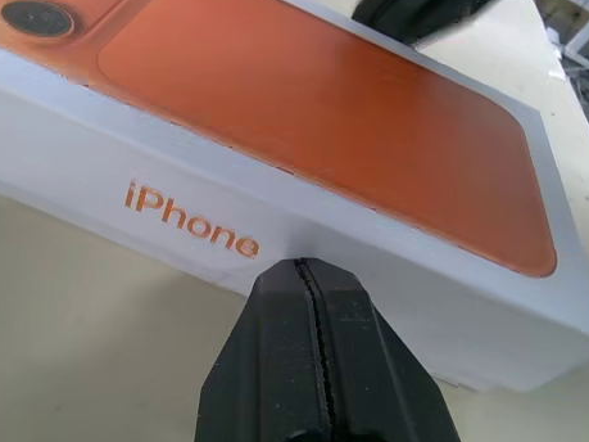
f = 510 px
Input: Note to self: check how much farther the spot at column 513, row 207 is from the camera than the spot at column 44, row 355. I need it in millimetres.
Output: Close to 25 mm.
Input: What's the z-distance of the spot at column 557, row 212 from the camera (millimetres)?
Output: 133 mm.
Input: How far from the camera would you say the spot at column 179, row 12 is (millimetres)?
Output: The camera is 123 mm from the spot at column 179, row 12.
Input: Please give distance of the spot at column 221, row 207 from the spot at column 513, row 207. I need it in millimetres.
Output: Around 72 mm.
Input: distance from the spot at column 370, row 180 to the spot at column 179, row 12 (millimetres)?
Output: Close to 64 mm.
